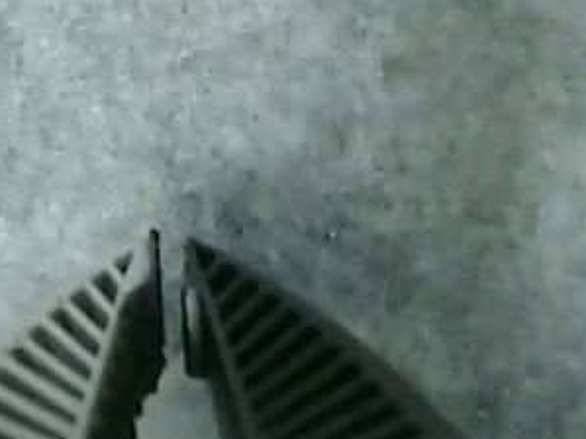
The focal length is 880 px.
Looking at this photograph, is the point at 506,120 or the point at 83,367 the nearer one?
the point at 83,367

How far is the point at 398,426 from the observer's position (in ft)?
0.308

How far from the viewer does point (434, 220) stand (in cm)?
15.7

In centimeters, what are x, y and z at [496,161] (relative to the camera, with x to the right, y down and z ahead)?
(3.7, -1.0, 16.0)

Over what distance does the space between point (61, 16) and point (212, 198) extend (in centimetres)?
4.4

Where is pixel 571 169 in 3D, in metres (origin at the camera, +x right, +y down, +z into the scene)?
(0.050, -0.009, 0.161)

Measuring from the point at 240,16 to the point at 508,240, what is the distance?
2.47 inches

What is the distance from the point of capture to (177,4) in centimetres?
16.0

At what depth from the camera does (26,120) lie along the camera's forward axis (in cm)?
15.5

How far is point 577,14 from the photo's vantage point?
0.545 feet

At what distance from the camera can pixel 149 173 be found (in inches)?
6.12

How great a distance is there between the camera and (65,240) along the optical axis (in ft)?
0.501

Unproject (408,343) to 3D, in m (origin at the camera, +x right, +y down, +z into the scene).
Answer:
(0.020, 0.021, 0.154)

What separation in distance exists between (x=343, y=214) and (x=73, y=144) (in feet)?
0.163

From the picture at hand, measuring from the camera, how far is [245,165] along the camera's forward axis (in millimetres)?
157

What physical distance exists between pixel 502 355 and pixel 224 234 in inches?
2.04

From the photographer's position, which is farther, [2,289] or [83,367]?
[2,289]

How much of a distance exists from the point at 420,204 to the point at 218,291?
4.8 centimetres

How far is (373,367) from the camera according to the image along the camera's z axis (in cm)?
10.4

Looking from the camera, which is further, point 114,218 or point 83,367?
point 114,218

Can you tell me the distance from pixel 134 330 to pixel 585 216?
0.086 meters
